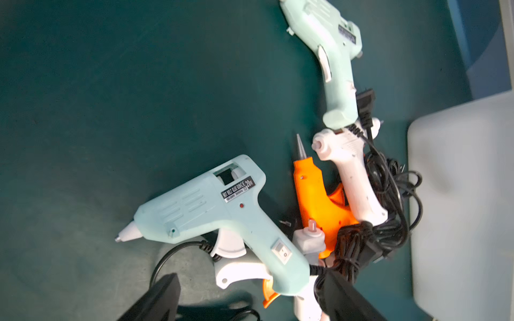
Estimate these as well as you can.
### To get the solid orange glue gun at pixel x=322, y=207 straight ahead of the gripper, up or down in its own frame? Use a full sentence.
In gripper coordinates, pointing straight at the solid orange glue gun at pixel x=322, y=207 requires the gripper to move down.

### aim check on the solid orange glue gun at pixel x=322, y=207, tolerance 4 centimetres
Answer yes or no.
No

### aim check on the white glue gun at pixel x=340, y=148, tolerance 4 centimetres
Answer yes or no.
No

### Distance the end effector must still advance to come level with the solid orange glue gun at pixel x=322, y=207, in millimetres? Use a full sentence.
For the fingertips to be even with the solid orange glue gun at pixel x=322, y=207, the arm must advance 85 millimetres.

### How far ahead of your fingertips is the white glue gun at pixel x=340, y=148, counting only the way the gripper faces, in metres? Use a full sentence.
The gripper's remaining advance to be level with the white glue gun at pixel x=340, y=148 is 0.112 metres.

